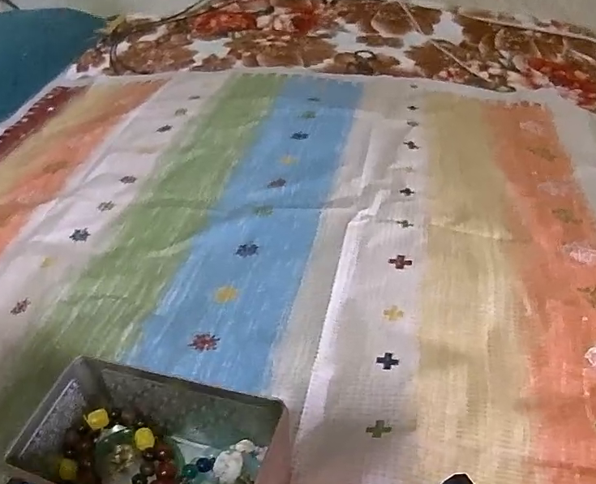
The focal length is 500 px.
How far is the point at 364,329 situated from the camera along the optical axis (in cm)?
37.7

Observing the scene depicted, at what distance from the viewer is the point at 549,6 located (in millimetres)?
883

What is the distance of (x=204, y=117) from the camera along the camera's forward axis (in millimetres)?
702

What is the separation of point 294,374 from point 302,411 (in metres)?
0.032

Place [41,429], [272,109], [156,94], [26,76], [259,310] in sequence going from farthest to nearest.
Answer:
[26,76]
[156,94]
[272,109]
[259,310]
[41,429]

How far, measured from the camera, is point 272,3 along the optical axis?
1.031 metres

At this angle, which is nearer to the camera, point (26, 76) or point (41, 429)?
point (41, 429)

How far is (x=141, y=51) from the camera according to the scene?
96.9 cm

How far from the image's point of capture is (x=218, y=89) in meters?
0.786

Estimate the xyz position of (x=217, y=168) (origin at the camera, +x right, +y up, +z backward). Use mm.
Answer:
(-94, 90, -590)

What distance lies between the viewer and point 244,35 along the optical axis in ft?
3.202

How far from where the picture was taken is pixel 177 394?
278 mm

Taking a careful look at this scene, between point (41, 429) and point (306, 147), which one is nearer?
point (41, 429)

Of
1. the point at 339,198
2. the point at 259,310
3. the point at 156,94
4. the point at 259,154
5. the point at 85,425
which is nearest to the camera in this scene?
the point at 85,425

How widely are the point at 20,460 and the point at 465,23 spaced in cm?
100.6

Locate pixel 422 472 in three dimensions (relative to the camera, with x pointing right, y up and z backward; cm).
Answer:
(8.0, -13.6, -27.5)

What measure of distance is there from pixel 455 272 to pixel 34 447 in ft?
1.161

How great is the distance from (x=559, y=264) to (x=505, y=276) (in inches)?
2.69

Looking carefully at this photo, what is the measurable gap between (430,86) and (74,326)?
0.656m

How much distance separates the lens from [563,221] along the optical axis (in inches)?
19.45

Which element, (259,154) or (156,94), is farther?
(156,94)

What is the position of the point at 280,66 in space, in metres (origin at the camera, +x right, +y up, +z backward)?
(-0.024, 0.318, -0.862)

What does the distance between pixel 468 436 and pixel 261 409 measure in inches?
5.63
